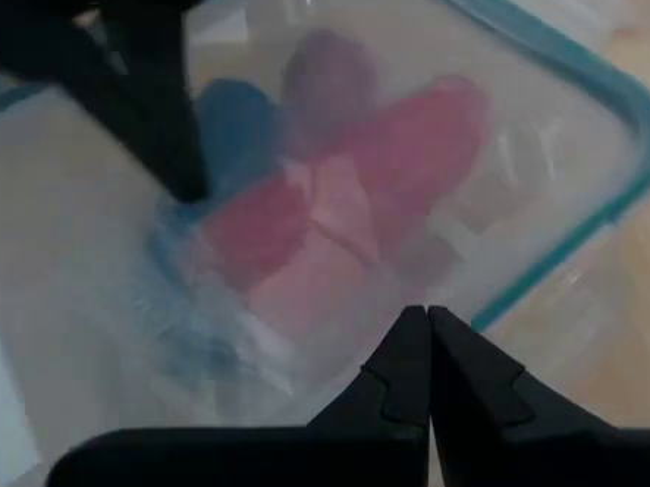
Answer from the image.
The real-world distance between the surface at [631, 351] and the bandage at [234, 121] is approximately 206 millimeters.
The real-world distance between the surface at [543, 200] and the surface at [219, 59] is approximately 185 millimeters.
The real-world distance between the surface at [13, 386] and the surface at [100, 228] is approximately 74 millimeters.
